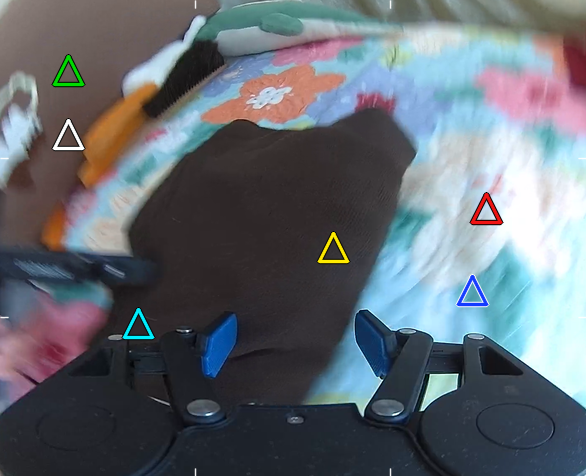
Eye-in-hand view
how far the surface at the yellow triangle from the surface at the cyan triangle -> 13.9 centimetres
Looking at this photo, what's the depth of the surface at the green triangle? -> 32.6 centimetres
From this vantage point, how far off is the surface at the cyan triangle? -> 18.8 centimetres
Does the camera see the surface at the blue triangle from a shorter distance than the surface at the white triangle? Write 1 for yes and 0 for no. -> 1
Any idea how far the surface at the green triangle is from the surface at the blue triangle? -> 55.0 centimetres
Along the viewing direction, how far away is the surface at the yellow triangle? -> 17.3 centimetres
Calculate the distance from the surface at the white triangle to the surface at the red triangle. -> 51.1 centimetres
